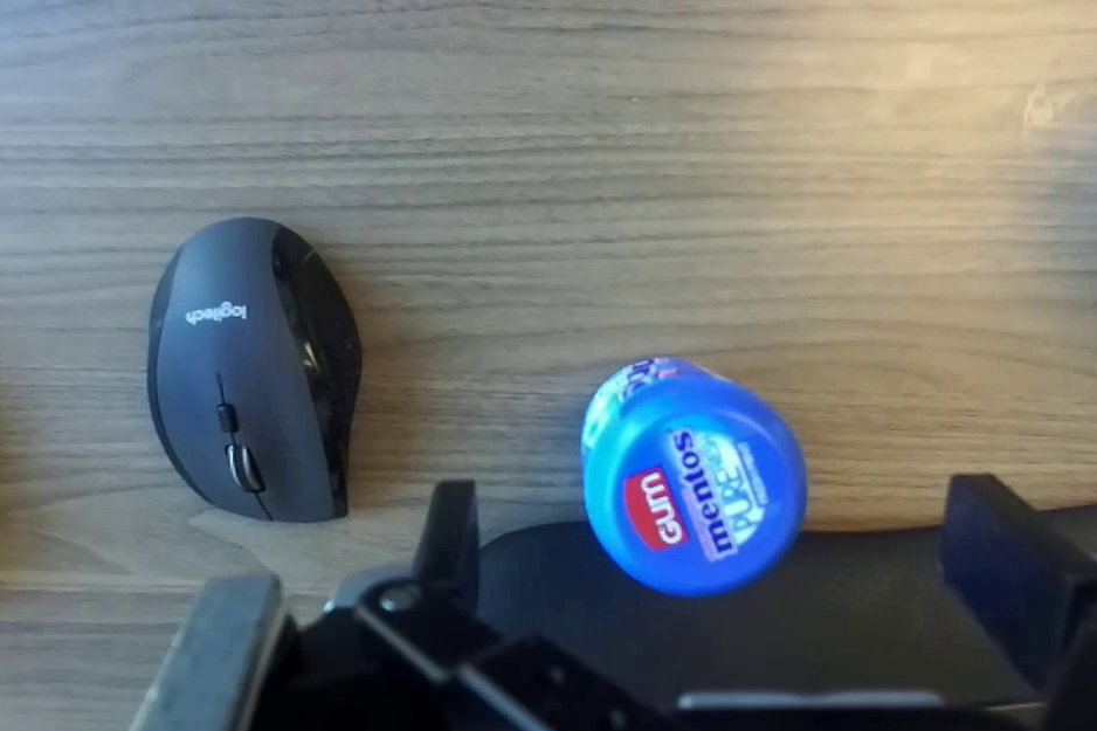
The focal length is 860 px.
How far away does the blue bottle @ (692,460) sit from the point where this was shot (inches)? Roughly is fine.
8 in
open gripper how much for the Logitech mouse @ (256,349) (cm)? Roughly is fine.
7 cm
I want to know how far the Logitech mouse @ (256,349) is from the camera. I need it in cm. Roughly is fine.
27 cm
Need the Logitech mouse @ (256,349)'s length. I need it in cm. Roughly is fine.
10 cm
